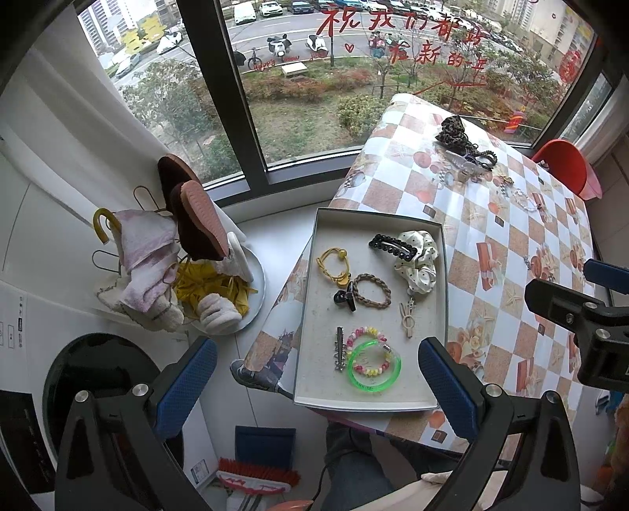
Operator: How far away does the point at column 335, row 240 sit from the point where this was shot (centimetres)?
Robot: That's 39.1 centimetres.
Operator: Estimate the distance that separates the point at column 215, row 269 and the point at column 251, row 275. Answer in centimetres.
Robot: Roughly 15.7 centimetres.
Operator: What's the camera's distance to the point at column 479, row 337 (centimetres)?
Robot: 33.6 centimetres from the camera.
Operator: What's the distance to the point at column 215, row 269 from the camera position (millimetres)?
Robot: The point at column 215, row 269 sits about 786 millimetres away.
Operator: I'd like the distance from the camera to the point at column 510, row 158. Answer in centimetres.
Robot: Its depth is about 46.8 centimetres.
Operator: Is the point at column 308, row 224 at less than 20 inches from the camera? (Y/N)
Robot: N.
